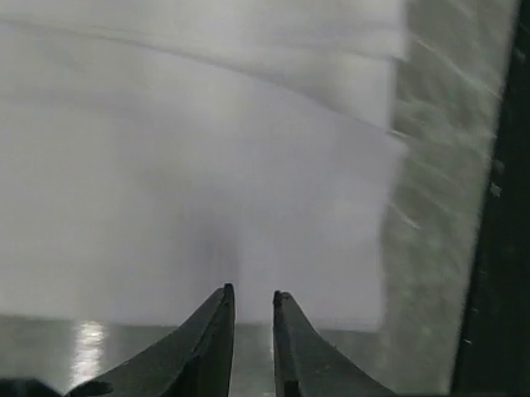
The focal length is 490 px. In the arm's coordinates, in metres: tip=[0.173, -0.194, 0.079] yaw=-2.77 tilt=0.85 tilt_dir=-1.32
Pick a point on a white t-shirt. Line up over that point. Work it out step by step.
White t-shirt: pixel (124, 190)
Where the gripper would land: (239, 277)
Gap right in the picture ~ -0.049 m
Gap up in the picture ~ 0.037 m
Picture right, in the arm's axes = (cos(yaw), sin(yaw)) = (cos(-2.77), sin(-2.77)) = (-0.932, -0.363)
Picture up, in the arm's axes = (-sin(yaw), cos(yaw)) = (0.363, -0.932)
Move = gap right * picture right + gap up * picture up = -0.049 * (-0.932, -0.363) + 0.037 * (0.363, -0.932) = (0.059, -0.017) m
Goal = tip + move = (0.173, -0.194) + (0.059, -0.017) = (0.232, -0.211) m
Length of the move = sqrt(0.059**2 + (-0.017)**2) = 0.061 m
Lined up already (within 0.02 m)? 0.061 >= 0.02, so no
